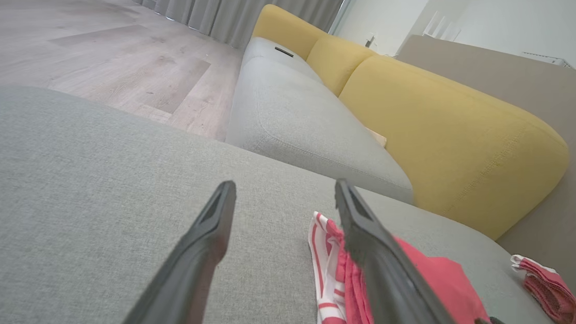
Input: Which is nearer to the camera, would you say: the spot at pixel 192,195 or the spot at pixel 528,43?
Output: the spot at pixel 192,195
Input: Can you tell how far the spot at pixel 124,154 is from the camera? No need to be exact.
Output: ~27 centimeters
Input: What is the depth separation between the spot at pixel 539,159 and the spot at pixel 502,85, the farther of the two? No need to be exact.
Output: ~35 centimeters
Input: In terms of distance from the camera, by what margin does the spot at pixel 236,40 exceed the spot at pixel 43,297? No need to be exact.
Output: ~327 centimeters
